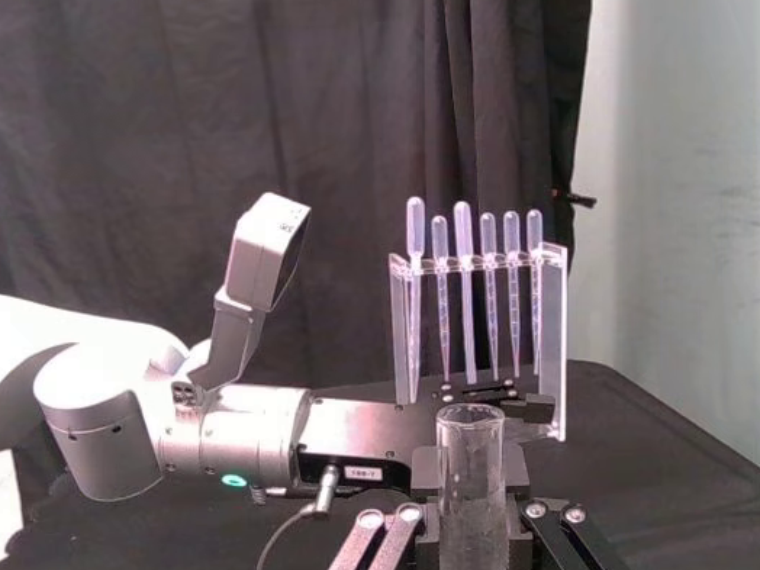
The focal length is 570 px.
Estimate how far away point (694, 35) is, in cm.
94.0
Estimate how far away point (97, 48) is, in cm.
110.8
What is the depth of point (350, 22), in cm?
111.7
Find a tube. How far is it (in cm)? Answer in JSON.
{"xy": [472, 488], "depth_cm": 14.2}
